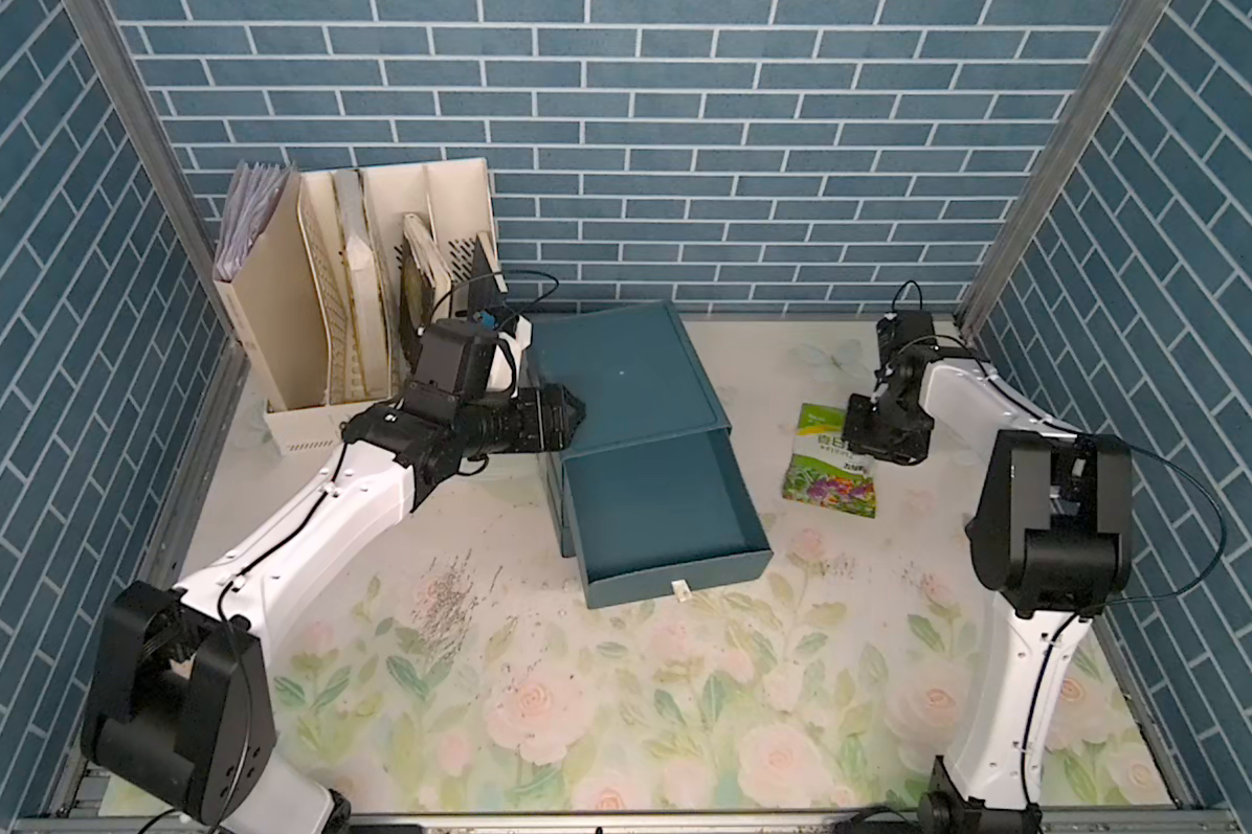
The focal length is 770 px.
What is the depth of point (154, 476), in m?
1.047
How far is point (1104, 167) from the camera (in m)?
0.972
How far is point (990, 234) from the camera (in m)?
1.155
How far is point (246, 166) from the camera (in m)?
0.990
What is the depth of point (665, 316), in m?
0.936
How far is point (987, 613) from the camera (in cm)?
61.7
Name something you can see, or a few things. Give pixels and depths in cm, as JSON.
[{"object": "white file organizer", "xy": [319, 296], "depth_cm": 104.1}, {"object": "dark striped notebook", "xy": [467, 256], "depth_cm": 117.5}, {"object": "purple folder stack", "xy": [256, 189], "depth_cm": 95.8}]
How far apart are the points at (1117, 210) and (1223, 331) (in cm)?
22.2
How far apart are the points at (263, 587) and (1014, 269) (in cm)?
114.3
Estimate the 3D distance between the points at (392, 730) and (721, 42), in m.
0.881
